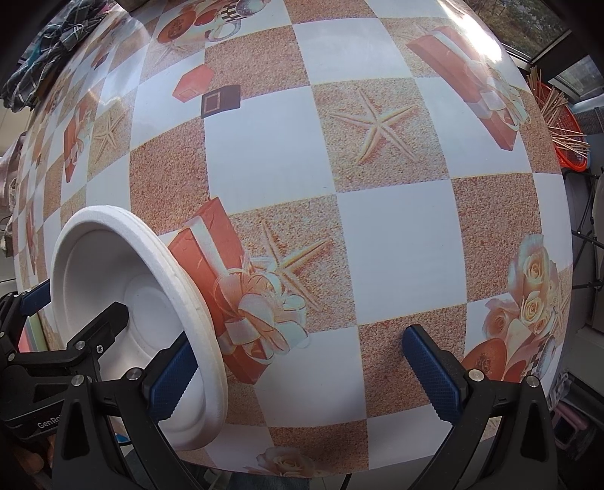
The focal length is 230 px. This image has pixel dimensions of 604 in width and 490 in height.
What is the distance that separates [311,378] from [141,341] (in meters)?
0.11

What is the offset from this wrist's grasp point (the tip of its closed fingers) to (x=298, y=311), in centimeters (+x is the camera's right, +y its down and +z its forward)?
(-0.4, -1.0, -1.6)

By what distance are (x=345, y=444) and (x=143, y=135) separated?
25.1 centimetres

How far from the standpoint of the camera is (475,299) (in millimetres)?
98

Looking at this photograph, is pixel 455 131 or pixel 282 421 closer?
pixel 455 131

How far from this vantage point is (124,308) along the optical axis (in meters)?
0.12

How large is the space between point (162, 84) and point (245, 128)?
0.09m

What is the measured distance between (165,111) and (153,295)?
4.71 inches

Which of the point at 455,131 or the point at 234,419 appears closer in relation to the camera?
the point at 455,131

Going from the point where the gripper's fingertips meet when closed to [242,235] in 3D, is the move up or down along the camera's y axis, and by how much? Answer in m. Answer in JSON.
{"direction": "up", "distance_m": 0.048}

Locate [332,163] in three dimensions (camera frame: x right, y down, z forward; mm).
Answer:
(14, -45, 105)

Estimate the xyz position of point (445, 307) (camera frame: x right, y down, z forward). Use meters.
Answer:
(0.073, 0.025, 0.102)

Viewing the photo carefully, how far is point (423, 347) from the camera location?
84 millimetres

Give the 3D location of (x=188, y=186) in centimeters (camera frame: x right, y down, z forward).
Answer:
(-6.4, -4.0, 11.3)

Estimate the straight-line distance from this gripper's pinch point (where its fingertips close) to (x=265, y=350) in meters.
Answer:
0.03

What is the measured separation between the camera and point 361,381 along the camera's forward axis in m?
0.11

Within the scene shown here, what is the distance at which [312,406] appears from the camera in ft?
0.38

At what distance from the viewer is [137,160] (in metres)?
0.12

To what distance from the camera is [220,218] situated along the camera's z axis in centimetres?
11.3

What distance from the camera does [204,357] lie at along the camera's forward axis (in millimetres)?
67

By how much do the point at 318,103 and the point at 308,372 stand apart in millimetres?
144

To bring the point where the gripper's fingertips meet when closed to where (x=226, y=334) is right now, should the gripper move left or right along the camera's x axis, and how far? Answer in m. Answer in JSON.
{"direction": "left", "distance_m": 0.044}

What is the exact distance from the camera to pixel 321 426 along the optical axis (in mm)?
117

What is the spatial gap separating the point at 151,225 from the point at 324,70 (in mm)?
136
